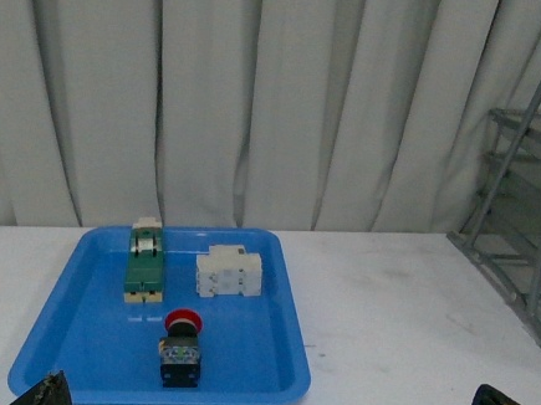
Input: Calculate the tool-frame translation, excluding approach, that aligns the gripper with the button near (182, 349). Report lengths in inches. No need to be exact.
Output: 2 inches left and 8 inches down
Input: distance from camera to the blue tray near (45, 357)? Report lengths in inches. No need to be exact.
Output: 19 inches
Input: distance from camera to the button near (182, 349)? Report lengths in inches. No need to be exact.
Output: 18 inches
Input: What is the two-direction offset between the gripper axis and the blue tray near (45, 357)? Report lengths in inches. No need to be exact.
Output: 7 inches left and 9 inches down
